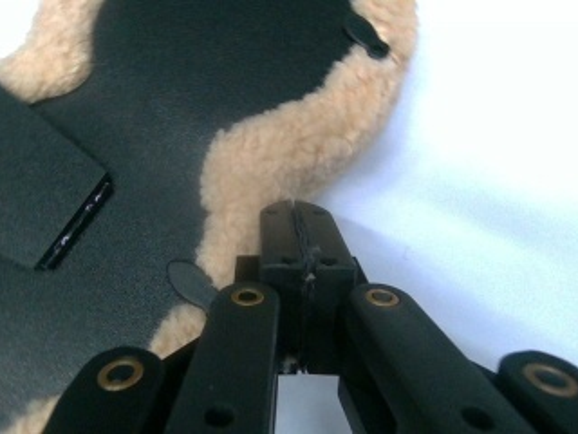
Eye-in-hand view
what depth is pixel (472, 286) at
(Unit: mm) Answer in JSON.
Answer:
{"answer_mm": 126}
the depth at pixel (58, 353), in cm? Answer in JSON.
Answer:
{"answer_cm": 9.7}
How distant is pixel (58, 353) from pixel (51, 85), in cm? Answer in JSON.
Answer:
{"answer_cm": 9.6}
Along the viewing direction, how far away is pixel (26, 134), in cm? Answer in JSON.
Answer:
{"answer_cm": 12.6}
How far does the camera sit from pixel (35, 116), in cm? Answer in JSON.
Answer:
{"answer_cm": 12.9}
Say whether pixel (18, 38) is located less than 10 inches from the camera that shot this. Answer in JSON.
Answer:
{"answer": true}
